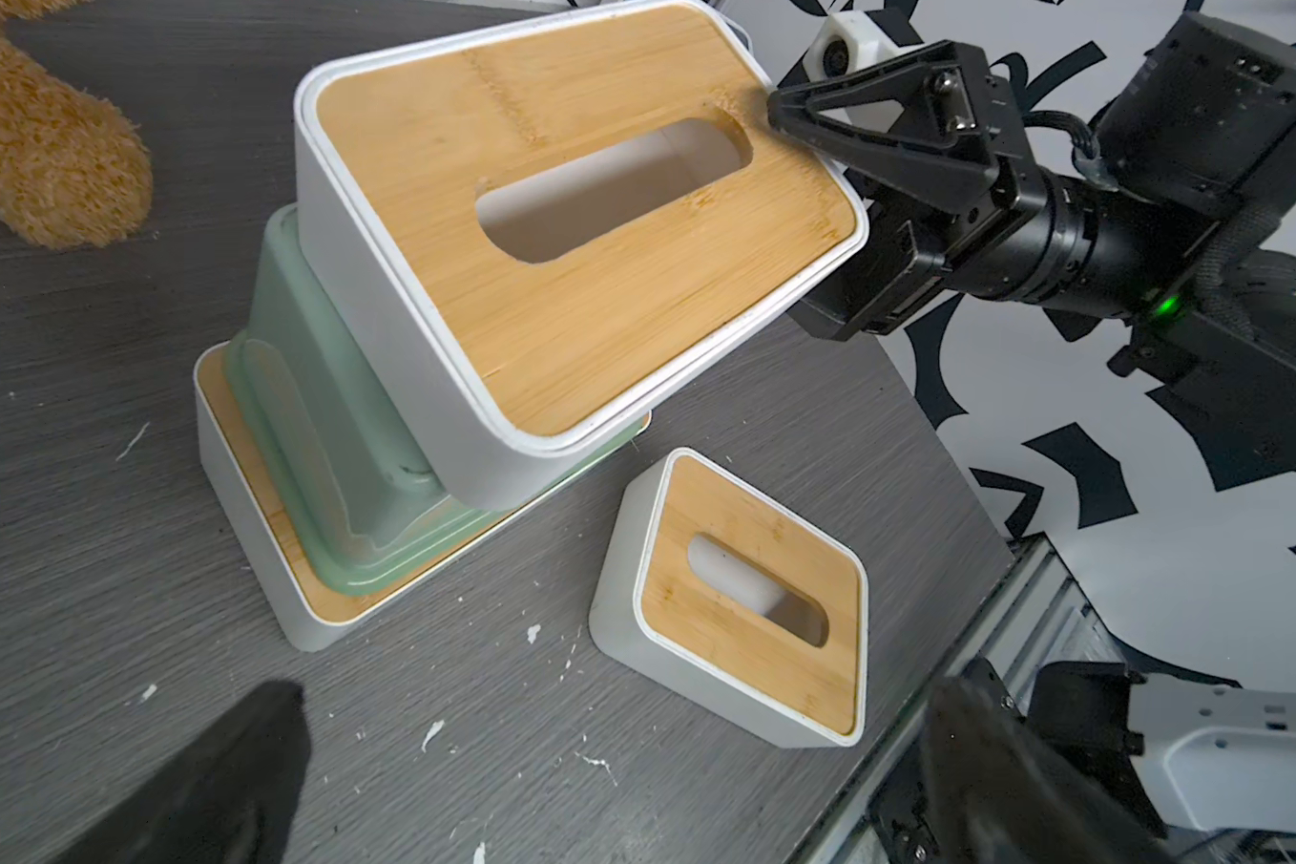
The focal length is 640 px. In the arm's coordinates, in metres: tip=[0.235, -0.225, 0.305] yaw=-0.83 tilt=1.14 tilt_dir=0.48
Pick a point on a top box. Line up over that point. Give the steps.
Top box: at (565, 218)
Spot straight below the gripper: (309, 794)
Error right in the image ~ 0.009 m
Error up in the image ~ 0.136 m
Image right, in the arm's axes = (cos(yaw), sin(yaw)) = (cos(-0.83), sin(-0.83)) = (0.675, -0.738)
Image up, in the arm's axes = (-sin(yaw), cos(yaw)) = (0.738, 0.675)
Move = error right * image right + error up * image up = 0.009 * (0.675, -0.738) + 0.136 * (0.738, 0.675) = (0.106, 0.085) m
New position = tip + move = (0.235, -0.225) + (0.106, 0.085) = (0.341, -0.140) m
Distance to move = sqrt(0.106**2 + 0.085**2) = 0.136 m
Already lined up (within 0.02 m)? 0.136 >= 0.02, so no
